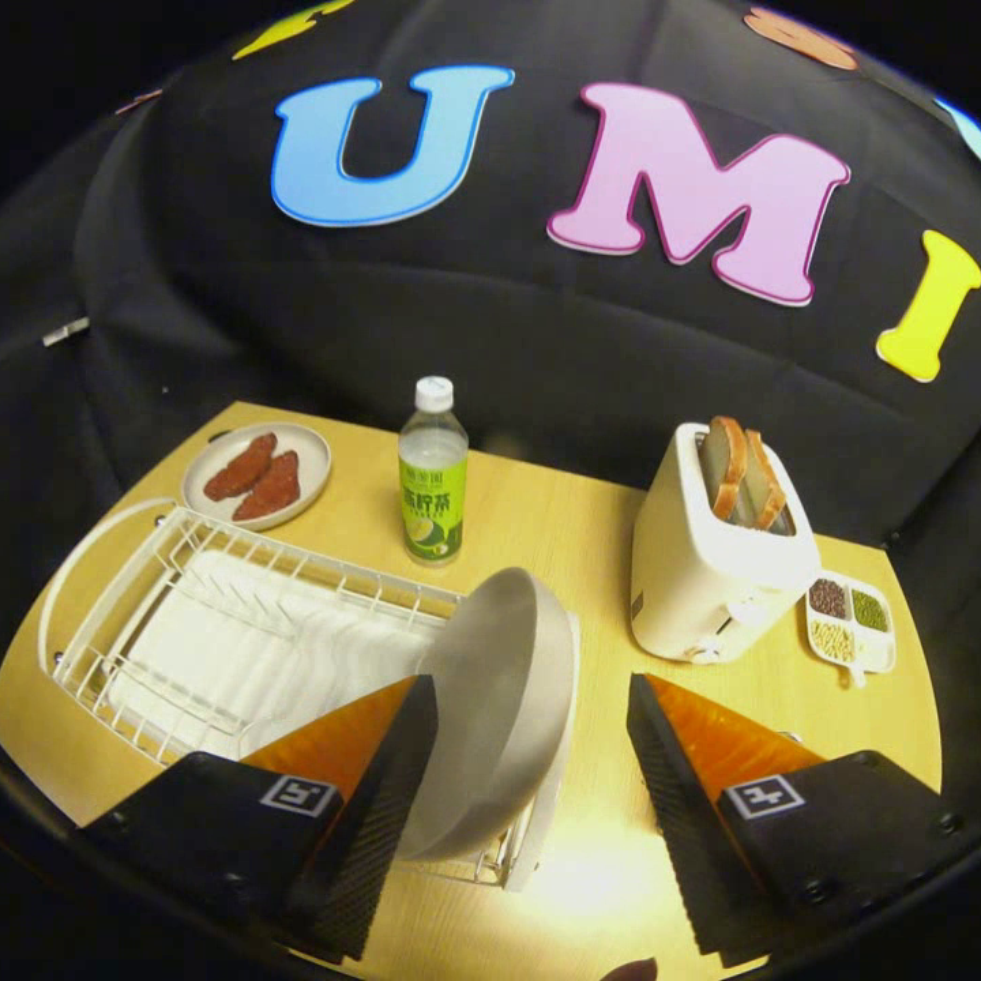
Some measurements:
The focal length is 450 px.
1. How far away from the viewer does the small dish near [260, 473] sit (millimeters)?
Depth: 463 mm.
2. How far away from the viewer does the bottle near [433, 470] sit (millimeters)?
Depth: 349 mm.
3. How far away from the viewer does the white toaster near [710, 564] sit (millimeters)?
Depth: 307 mm.
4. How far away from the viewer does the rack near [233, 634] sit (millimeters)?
Depth: 324 mm.
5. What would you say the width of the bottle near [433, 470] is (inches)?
I'd estimate 2.2 in.
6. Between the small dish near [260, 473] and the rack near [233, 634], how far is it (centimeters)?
Roughly 23.6 cm in a straight line.
